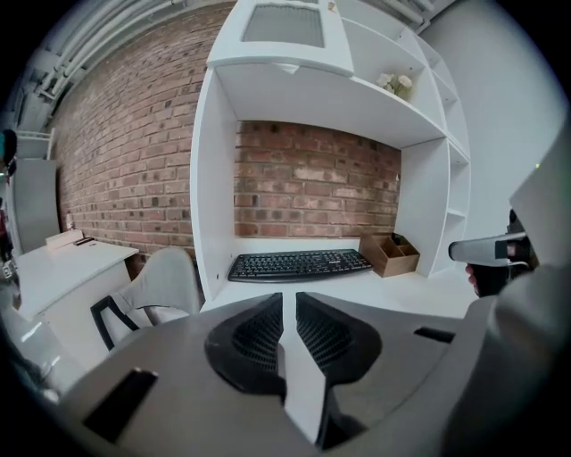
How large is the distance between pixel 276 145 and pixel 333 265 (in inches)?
19.11

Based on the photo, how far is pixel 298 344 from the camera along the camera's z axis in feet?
0.625

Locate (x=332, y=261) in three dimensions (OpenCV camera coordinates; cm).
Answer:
(14.7, 11.3, 42.1)

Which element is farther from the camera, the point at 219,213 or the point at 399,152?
the point at 399,152

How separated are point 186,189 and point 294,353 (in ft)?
2.125

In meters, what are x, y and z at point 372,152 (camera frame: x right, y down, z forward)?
(0.402, -0.355, 0.527)

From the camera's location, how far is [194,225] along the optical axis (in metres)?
0.225

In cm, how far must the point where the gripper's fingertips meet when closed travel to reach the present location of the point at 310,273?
27.8

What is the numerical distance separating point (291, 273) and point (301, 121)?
0.504 meters

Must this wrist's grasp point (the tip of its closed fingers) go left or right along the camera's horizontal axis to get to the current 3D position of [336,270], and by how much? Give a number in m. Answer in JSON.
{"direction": "right", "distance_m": 0.139}

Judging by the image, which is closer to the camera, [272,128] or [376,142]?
[272,128]

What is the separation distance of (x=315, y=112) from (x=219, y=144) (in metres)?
0.300

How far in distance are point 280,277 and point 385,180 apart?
66.2 centimetres

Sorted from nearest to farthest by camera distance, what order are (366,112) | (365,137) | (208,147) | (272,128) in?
(208,147), (366,112), (272,128), (365,137)

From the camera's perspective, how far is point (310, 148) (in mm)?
500

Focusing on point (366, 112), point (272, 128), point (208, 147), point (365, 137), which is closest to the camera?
point (208, 147)

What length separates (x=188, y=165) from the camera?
0.460 m

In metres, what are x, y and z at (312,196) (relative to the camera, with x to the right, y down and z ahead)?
(0.106, -0.127, 0.547)

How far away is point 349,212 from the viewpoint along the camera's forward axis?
0.581m

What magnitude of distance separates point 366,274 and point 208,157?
1.822 ft

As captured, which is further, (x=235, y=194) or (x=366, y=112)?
(x=235, y=194)

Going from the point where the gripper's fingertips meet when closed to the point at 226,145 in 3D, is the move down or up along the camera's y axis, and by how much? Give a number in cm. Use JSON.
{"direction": "up", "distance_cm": 28.0}

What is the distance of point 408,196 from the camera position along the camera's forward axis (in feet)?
1.490

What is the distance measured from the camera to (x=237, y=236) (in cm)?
55.0

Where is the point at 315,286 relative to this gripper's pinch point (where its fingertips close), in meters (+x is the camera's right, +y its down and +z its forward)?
(0.071, 0.112, 0.247)

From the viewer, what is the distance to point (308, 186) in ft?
1.758

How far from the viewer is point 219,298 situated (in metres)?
0.282
